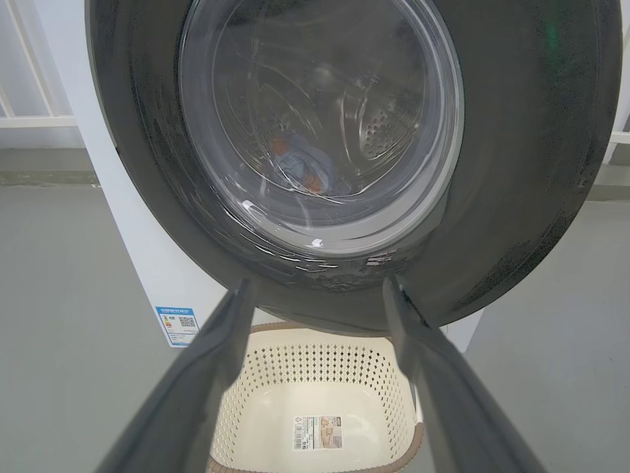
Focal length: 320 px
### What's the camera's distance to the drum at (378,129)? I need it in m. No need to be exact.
0.40

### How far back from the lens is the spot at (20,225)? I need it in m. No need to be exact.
0.98

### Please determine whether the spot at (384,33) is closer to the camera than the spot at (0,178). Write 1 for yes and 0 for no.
1

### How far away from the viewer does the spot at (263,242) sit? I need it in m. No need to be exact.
0.43

